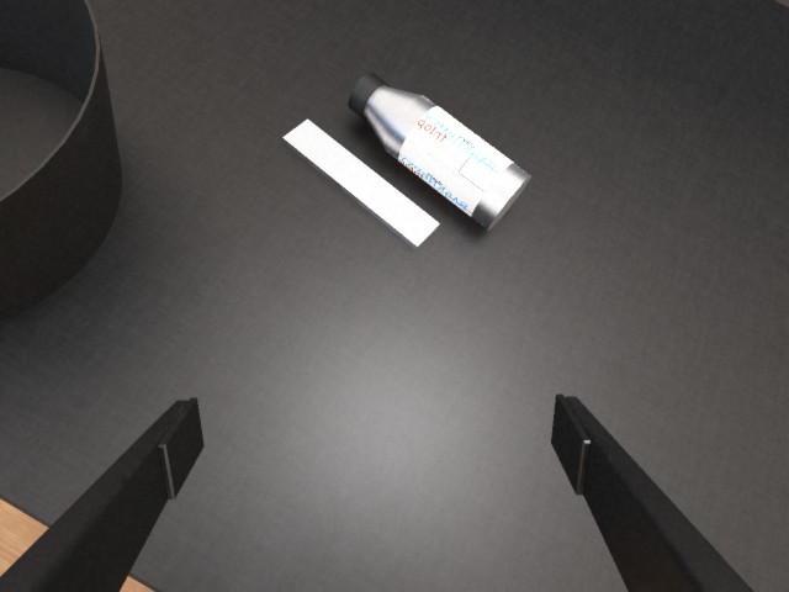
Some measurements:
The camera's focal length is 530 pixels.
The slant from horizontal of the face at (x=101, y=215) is 80 deg.
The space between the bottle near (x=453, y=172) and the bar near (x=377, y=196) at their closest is 17 millimetres.
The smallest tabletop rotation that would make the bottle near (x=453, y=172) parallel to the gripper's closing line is 40 deg.
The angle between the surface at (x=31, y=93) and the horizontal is 0 deg.
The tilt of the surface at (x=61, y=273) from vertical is 10 deg.
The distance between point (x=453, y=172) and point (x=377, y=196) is 56 millimetres.
